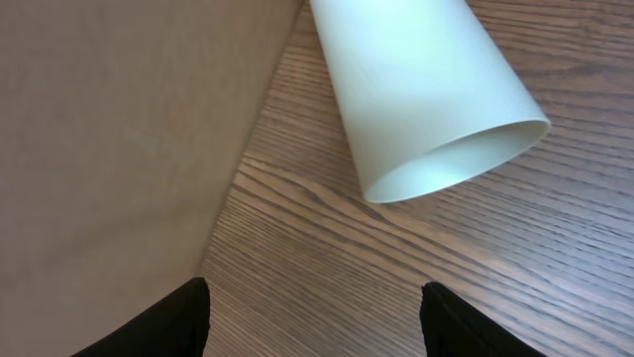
1. I'm trying to figure out if pixel <179, 229> or pixel <613, 286> is closer to the camera. Which?
A) pixel <179, 229>
B) pixel <613, 286>
B
2. Which has the lower depth value, pixel <529, 300> or pixel <320, 152>?
A) pixel <320, 152>
B) pixel <529, 300>
B
3. From the camera, how far is pixel <161, 162>?
A) 366 mm
B) 202 mm
C) 61 mm
D) 111 mm
B
4. Range to pixel <508, 162>?
A) 189 mm
B) 910 mm
C) 415 mm
A
5. At what distance from the camera does pixel <504, 194> appear?
A) 188 mm
B) 128 mm
C) 87 mm
A
6. Measure the straight-line distance from pixel <529, 300> to pixel <504, 194>.
A) 60 mm
B) 90 mm
A
7. Find the distance between pixel <320, 152> and pixel <161, 162>.
A) 73 mm
B) 156 mm
C) 50 mm
D) 107 mm
D
